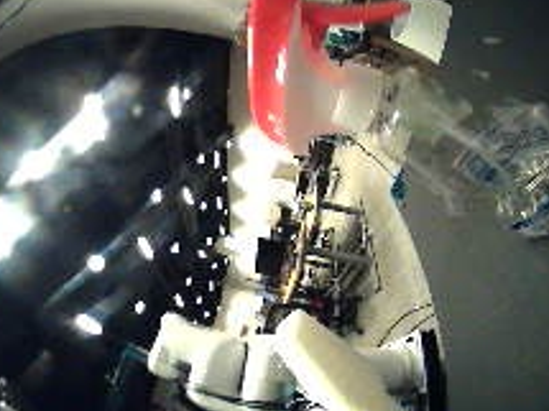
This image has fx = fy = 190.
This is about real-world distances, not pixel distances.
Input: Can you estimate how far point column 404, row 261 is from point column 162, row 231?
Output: 15.1 ft
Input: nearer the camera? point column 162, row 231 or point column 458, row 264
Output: Point column 458, row 264
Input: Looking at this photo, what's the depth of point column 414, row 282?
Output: 3.7 ft
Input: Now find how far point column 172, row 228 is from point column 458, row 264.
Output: 16.8 ft
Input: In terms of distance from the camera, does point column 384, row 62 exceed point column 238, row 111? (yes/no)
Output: No
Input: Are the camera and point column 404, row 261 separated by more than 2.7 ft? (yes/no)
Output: Yes
